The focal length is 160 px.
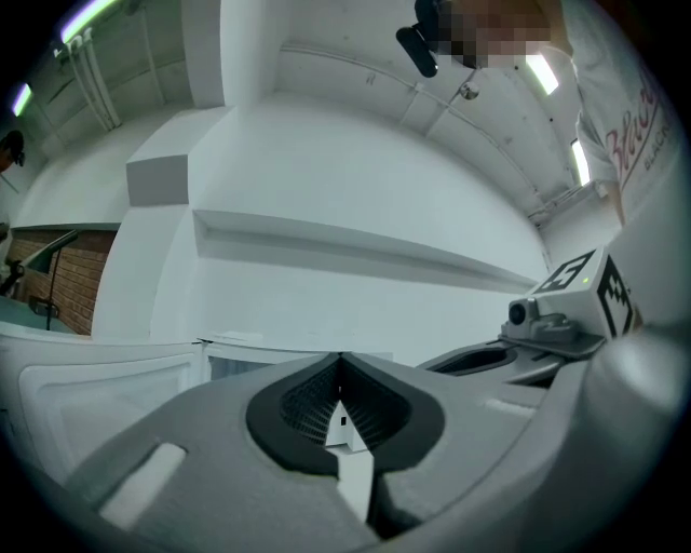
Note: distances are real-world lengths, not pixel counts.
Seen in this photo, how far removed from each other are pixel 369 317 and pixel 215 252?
0.808 m

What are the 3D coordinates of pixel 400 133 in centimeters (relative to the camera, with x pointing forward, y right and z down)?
(126.5, 57.3, -139.9)

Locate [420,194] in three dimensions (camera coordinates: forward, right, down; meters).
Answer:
(0.953, 0.517, -0.524)

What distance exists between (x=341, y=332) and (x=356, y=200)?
2.088 ft

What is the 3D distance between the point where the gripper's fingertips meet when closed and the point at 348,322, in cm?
64.4

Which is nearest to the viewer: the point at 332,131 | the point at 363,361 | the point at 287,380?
the point at 287,380

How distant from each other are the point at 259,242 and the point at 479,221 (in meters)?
1.700

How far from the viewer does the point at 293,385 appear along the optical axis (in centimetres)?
6.3

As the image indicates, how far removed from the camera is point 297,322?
672mm

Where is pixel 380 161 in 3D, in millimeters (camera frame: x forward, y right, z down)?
(954, 258, -761)

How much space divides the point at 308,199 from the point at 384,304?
2.065ft

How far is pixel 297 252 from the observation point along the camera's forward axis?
771 mm

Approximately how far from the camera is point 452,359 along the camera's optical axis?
12.0cm

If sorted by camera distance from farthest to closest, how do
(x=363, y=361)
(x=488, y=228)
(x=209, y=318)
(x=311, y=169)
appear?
(x=488, y=228)
(x=311, y=169)
(x=209, y=318)
(x=363, y=361)

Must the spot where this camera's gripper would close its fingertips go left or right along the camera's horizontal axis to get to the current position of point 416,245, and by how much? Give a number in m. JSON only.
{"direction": "right", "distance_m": 0.385}

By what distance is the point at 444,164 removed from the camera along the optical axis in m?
1.317

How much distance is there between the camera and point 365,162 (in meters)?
0.899

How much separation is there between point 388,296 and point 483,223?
1246 mm

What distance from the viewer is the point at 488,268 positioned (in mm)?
1049

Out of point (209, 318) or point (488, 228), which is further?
point (488, 228)

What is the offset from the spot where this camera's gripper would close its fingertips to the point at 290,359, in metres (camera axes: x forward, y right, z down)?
(0.211, -0.119, 0.132)

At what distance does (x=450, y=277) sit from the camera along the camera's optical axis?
1011 mm

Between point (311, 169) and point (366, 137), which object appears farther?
point (366, 137)

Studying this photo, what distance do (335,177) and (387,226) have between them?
37.3 cm

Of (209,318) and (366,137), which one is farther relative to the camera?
(366,137)

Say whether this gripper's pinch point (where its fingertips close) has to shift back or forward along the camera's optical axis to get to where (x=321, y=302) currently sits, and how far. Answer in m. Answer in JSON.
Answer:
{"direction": "forward", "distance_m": 0.616}

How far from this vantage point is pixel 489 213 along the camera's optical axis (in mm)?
1329
